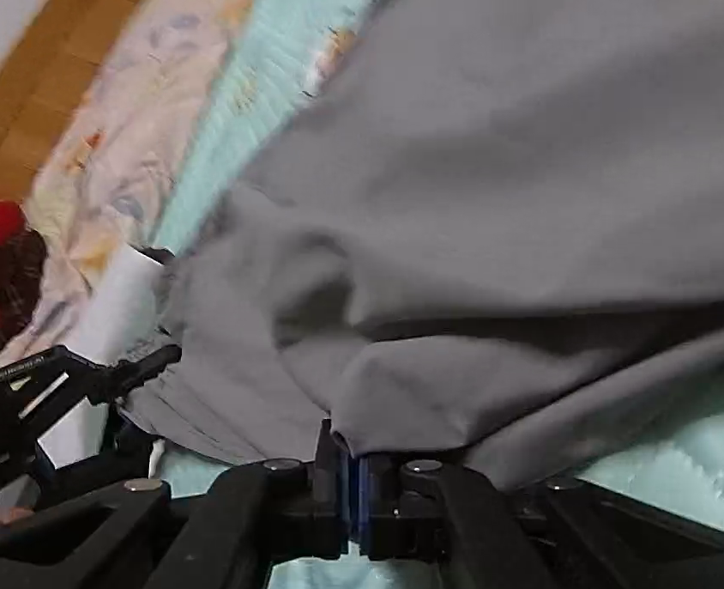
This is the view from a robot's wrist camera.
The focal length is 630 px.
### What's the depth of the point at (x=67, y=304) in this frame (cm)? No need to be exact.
82 centimeters

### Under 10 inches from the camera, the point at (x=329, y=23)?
No

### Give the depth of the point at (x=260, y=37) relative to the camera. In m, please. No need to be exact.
0.84 meters

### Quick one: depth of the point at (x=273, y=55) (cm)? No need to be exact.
69 centimeters

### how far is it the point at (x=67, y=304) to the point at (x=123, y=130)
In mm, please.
350 millimeters

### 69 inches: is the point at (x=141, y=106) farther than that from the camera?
No

